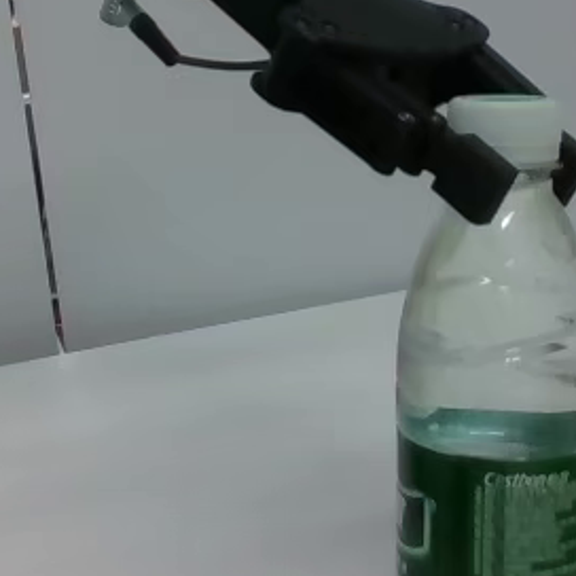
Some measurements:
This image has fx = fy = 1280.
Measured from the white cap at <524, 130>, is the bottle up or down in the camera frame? down
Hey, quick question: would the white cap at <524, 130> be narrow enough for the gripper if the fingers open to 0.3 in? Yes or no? no
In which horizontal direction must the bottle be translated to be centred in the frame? left
